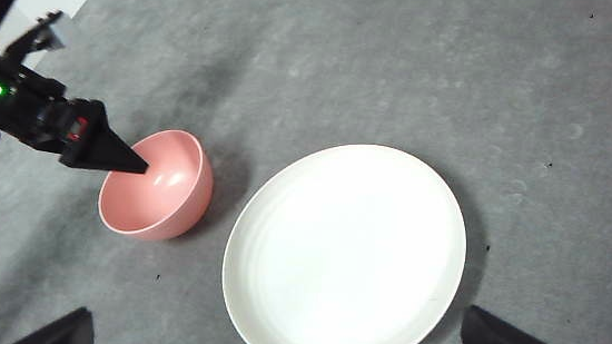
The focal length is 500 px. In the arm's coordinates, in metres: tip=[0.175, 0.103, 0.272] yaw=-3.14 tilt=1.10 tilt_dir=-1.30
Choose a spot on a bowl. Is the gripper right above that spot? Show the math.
Bowl: at (163, 187)
Spot straight below the gripper: below the image
Gap right in the image ≈ -0.249 m
Gap up in the image ≈ 0.292 m
Image right, in the arm's axes = (cos(yaw), sin(yaw)) = (cos(-3.14), sin(-3.14)) = (-1.000, -0.002)
Image up, in the arm's axes = (-sin(yaw), cos(yaw)) = (0.002, -1.000)
Move = gap right × image right + gap up × image up = -0.249 × (-1.000, -0.002) + 0.292 × (0.002, -1.000) = (0.250, -0.292) m
New position = tip + move = (0.175, 0.103) + (0.250, -0.292) = (0.425, -0.189) m
Length of the move = √(0.250² + (-0.292)²) = 0.384 m
Lined up (within 0.02 m)? 0.384 ≥ 0.02, so no
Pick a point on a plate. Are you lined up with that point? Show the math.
Plate: at (346, 259)
Spot straight below the gripper: below the image
Gap right in the image ≈ -0.057 m
Gap up in the image ≈ 0.163 m
Image right, in the arm's axes = (cos(yaw), sin(yaw)) = (cos(-3.14), sin(-3.14)) = (-1.000, -0.002)
Image up, in the arm's axes = (-sin(yaw), cos(yaw)) = (0.002, -1.000)
Move = gap right × image right + gap up × image up = -0.057 × (-1.000, -0.002) + 0.163 × (0.002, -1.000) = (0.057, -0.163) m
New position = tip + move = (0.175, 0.103) + (0.057, -0.163) = (0.232, -0.060) m
Length of the move = √(0.057² + (-0.163)²) = 0.173 m
Lined up (within 0.02 m)? 0.173 ≥ 0.02, so no
